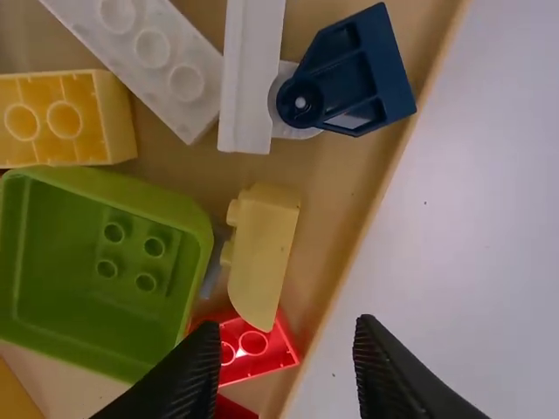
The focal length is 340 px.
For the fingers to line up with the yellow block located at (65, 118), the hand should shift 8 cm left.
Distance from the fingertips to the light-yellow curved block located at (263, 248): 3 cm.
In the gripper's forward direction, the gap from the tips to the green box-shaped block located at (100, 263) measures 4 cm.
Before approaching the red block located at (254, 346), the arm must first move 2 cm left and 5 cm down.
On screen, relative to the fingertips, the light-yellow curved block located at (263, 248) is higher.
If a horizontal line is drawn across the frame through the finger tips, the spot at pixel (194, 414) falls below it.
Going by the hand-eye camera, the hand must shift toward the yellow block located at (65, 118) up.
